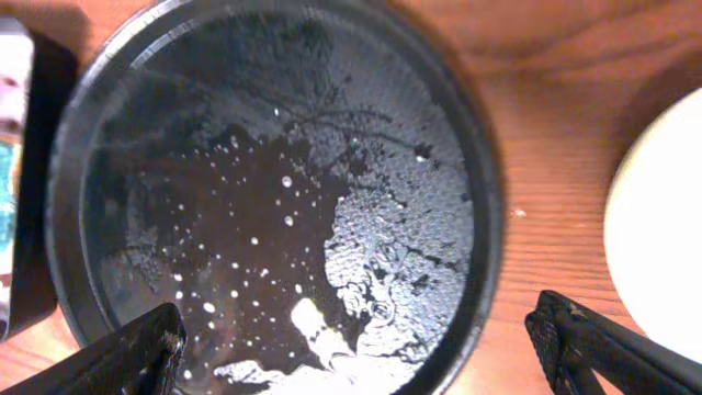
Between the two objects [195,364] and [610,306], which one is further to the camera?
[195,364]

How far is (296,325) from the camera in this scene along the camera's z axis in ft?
0.882

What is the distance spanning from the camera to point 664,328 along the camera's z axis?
203mm

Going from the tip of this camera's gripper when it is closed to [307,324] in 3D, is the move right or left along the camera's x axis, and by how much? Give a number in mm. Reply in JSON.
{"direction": "left", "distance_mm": 30}

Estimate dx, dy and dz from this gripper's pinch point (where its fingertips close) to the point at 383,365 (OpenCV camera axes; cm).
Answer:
(2.6, 8.7, 15.9)

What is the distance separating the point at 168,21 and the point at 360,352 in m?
0.288

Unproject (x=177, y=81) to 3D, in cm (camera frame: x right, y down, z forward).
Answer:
(-13.8, -9.2, 28.5)

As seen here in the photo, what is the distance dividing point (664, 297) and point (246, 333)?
283 millimetres

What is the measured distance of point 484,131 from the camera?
22.7 centimetres

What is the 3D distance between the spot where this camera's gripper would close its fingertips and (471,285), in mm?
164

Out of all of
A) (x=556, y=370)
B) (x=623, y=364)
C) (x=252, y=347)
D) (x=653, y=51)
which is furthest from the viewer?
(x=252, y=347)

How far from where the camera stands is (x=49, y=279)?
12.28 inches

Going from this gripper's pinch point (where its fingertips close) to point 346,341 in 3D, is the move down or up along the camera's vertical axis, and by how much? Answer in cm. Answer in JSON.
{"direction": "down", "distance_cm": 7.2}

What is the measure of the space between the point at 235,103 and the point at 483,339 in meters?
0.248

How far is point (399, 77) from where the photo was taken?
0.243 metres

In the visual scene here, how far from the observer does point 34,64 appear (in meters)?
0.276

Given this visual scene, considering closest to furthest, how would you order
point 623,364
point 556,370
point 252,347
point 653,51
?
point 623,364, point 556,370, point 653,51, point 252,347

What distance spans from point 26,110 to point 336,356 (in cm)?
30.6

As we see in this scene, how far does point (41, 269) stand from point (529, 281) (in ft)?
1.279

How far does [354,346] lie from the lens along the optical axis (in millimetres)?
259

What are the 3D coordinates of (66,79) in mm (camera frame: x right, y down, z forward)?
(-239, -99, 299)

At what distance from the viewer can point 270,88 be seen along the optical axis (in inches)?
10.52

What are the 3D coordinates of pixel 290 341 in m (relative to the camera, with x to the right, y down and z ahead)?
(-0.044, 0.111, 0.270)

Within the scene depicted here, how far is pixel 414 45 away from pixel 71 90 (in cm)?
29.0

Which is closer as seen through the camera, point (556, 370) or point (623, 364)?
point (623, 364)

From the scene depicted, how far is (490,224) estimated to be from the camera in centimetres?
22.8
